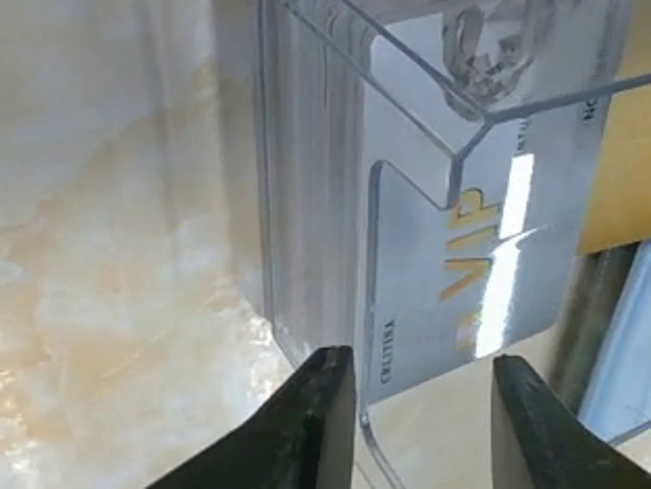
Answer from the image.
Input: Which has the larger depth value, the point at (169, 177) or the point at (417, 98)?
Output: The point at (169, 177)
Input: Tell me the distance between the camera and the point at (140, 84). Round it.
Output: Approximately 6 inches
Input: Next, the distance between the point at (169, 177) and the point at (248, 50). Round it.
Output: Approximately 1 inch
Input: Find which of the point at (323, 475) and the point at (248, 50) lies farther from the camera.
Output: The point at (248, 50)
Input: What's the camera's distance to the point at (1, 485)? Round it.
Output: Approximately 8 inches
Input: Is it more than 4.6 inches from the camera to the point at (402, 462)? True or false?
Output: True
